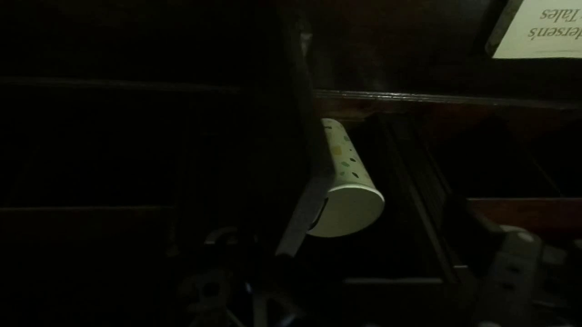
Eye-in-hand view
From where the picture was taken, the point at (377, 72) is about 35 cm away.
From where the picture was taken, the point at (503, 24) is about 31 cm away.
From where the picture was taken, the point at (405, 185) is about 32 cm away.
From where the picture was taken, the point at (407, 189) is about 32 cm away.
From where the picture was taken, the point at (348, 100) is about 37 cm away.
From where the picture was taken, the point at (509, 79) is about 38 cm away.
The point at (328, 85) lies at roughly 36 cm from the camera.
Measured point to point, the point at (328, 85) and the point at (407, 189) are 14 cm apart.
